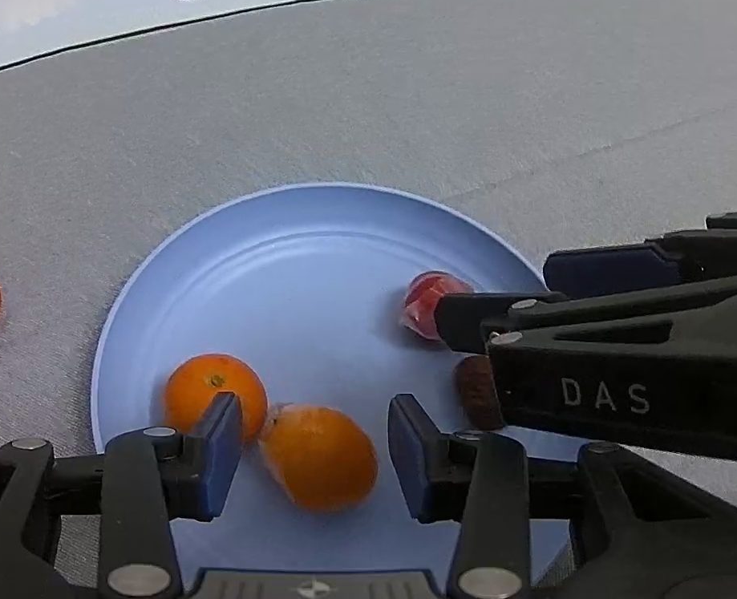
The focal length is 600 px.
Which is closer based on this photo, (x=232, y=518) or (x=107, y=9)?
(x=232, y=518)

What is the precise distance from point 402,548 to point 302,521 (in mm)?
39

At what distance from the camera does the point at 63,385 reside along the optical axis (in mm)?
220

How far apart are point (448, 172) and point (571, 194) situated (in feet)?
0.26

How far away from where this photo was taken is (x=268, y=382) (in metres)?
0.24

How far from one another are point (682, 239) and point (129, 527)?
6.97 inches

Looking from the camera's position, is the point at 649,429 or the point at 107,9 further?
the point at 107,9

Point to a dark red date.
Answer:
(478, 391)

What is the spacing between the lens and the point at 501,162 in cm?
34.8

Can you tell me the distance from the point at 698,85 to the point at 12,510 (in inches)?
23.10

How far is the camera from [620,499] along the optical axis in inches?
3.10

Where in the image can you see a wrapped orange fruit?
(324,455)

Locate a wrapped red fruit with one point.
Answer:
(427, 305)

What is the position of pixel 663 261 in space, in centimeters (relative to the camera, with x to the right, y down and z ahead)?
(9.6, -1.1, 17.7)

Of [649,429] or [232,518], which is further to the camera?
[232,518]

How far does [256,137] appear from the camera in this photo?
1.052 ft

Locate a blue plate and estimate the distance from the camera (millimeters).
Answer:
(304, 241), 275 millimeters

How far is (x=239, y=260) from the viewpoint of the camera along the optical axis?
0.26 meters

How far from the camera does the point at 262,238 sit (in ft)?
0.88

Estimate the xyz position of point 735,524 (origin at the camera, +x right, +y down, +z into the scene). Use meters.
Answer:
(0.051, 0.032, 0.067)

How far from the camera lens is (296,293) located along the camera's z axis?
26.3cm
